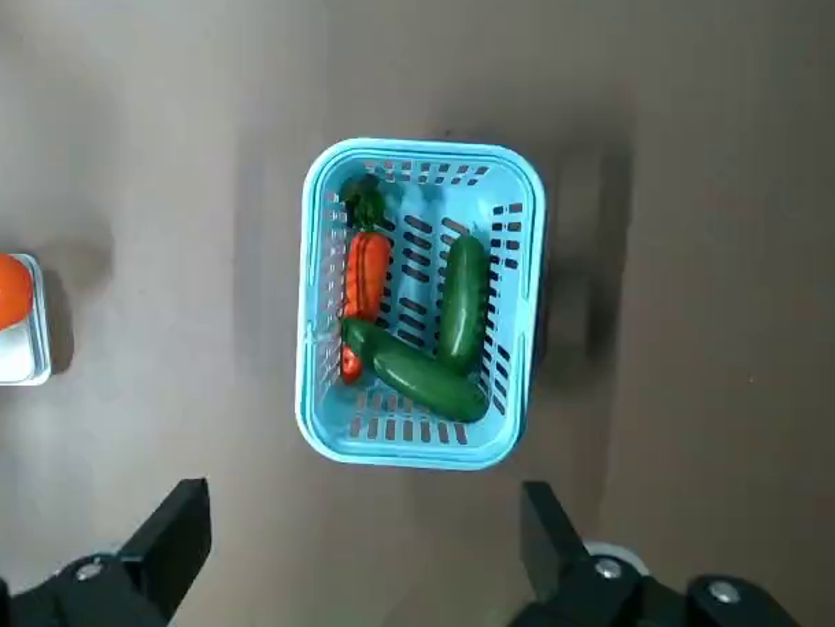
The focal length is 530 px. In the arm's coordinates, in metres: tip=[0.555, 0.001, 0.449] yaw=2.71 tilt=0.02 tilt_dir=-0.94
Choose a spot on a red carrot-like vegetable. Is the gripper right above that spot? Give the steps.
Red carrot-like vegetable: pixel (364, 202)
Where the gripper would land: (399, 307)
Offset right in the picture ≈ -0.036 m
Offset up in the picture ≈ 0.113 m
Picture right, in the arm's axes = (cos(yaw), sin(yaw)) = (cos(2.71), sin(2.71)) = (-0.908, 0.418)
Picture up, in the arm's axes = (-sin(yaw), cos(yaw)) = (-0.418, -0.908)
Move = offset right × picture right + offset up × picture up = -0.036 × (-0.908, 0.418) + 0.113 × (-0.418, -0.908) = (-0.015, -0.118) m
Target = tip + move = (0.555, 0.001) + (-0.015, -0.118) = (0.540, -0.117) m
Distance to move = √((-0.015)² + (-0.118)²) = 0.119 m
Lined up (within 0.02 m)? 0.119 ≥ 0.02, so no
